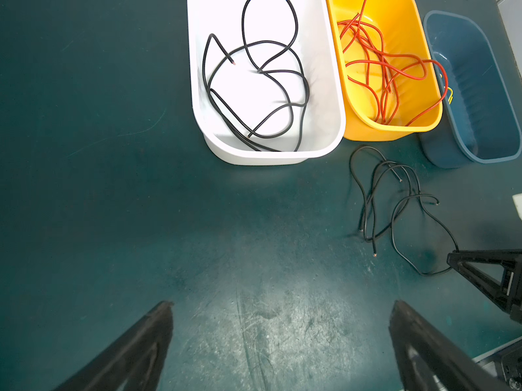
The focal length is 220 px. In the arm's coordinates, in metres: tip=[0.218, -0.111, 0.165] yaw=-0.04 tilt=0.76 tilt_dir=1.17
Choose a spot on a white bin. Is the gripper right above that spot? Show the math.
White bin: pixel (251, 95)
Going straight down, the gripper lands at: (231, 275)
Gap right in the picture ≈ 0.017 m
Gap up in the picture ≈ 0.211 m
Picture right, in the arm's axes = (cos(yaw), sin(yaw)) = (cos(-0.04), sin(-0.04)) = (0.999, -0.040)
Picture up, in the arm's axes = (-sin(yaw), cos(yaw)) = (0.040, 0.999)
Move = gap right × picture right + gap up × picture up = 0.017 × (0.999, -0.040) + 0.211 × (0.040, 0.999) = (0.025, 0.210) m
Goal = tip + move = (0.218, -0.111) + (0.025, 0.210) = (0.243, 0.099) m
Length of the move = √(0.025² + 0.210²) = 0.211 m
Lined up (within 0.02 m)? 0.211 ≥ 0.02, so no
